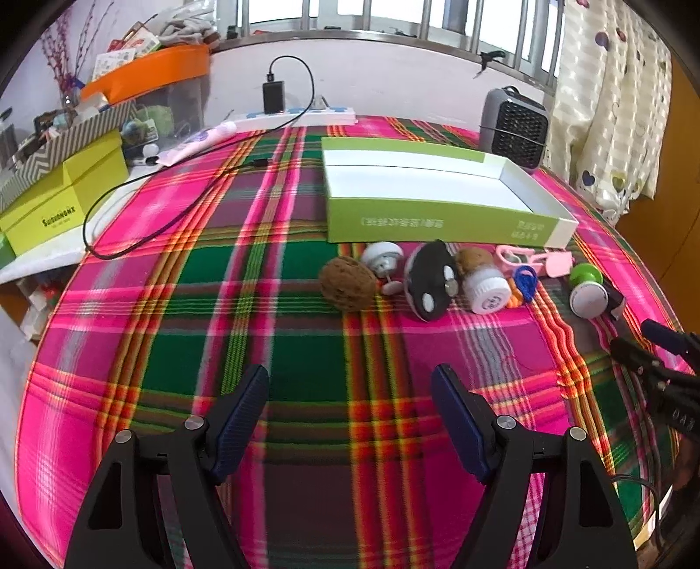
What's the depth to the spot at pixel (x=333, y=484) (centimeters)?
9.0 centimeters.
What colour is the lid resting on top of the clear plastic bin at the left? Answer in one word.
Orange
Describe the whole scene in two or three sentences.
A table covered with a bright plaid cloth holds an open, shallow box with a row of small objects in front of it, including a brown ball-like item and a pink one. Dark gripper jaws reach in from the bottom of the view, and part of another dark device shows at the right edge. Behind the table are a black cable with a plug, a small grey appliance, a patterned curtain and a window with metal bars.
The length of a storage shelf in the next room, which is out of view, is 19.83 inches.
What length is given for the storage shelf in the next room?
The storage shelf's length is given as 19.83 inches.
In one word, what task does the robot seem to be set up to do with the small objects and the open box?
Sorting
